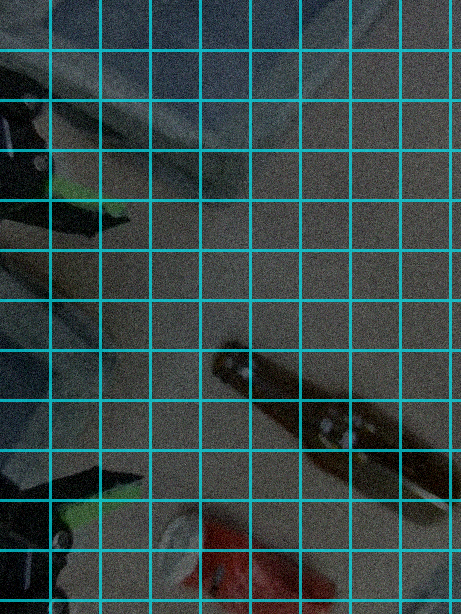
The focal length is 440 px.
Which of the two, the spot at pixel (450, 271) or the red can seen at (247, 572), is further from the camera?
spot at pixel (450, 271)

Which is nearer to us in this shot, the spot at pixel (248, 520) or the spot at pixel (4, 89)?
spot at pixel (4, 89)

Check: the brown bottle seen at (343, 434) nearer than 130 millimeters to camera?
No

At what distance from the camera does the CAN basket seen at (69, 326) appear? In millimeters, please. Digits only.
246

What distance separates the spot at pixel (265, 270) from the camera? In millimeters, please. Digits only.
280

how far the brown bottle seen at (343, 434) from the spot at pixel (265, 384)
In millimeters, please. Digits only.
56

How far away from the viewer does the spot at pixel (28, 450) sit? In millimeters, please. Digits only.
259

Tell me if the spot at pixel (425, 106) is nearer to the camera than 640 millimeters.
Yes

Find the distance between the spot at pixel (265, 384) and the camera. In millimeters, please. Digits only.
249

